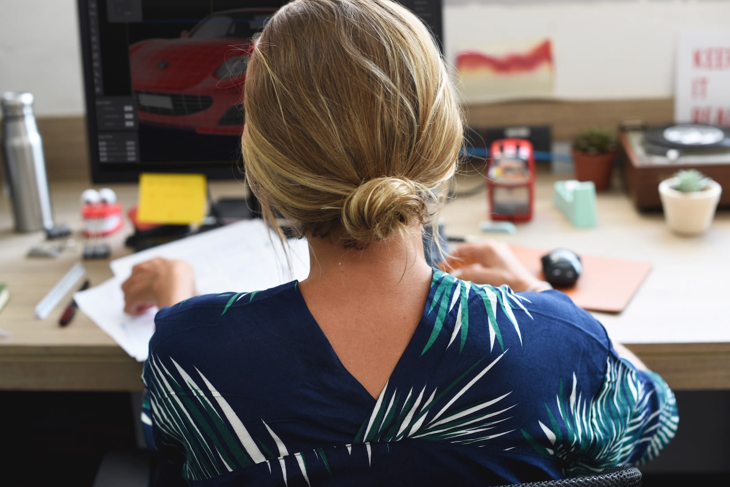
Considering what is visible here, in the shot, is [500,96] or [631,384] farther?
[500,96]

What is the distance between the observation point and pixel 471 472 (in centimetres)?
74

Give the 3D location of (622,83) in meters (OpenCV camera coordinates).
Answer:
(0.59, -0.37, 1.67)

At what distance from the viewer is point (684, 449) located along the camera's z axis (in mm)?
1725

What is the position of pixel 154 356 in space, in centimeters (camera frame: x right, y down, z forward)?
(-22, 12, 76)

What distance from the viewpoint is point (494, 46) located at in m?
1.66

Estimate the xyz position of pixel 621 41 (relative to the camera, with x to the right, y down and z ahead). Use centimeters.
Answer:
(58, -46, 165)

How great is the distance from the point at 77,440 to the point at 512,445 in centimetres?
113

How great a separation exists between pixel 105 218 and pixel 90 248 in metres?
0.08

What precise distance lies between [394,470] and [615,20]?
129cm

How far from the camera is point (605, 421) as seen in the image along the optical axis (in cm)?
83

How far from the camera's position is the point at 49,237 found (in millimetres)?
1433

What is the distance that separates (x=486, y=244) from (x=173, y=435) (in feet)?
1.91

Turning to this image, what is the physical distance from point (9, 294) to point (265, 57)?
746 mm

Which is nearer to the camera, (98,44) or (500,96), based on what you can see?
(98,44)

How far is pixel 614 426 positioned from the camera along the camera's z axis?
0.84m

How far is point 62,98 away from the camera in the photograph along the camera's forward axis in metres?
1.75

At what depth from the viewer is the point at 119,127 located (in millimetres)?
1341

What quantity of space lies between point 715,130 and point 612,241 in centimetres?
41

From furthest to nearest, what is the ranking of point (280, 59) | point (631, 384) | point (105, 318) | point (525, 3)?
point (525, 3) > point (105, 318) > point (631, 384) > point (280, 59)

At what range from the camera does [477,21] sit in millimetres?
1659

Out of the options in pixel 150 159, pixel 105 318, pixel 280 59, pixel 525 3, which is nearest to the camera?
pixel 280 59

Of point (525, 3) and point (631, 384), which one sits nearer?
point (631, 384)
